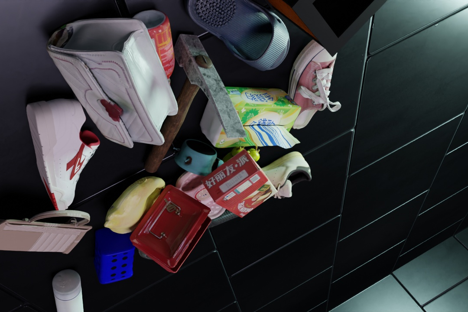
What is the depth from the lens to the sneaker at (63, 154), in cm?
70.2
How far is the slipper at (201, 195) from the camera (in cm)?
97.7
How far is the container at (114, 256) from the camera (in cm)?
95.2
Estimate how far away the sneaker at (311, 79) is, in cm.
86.8
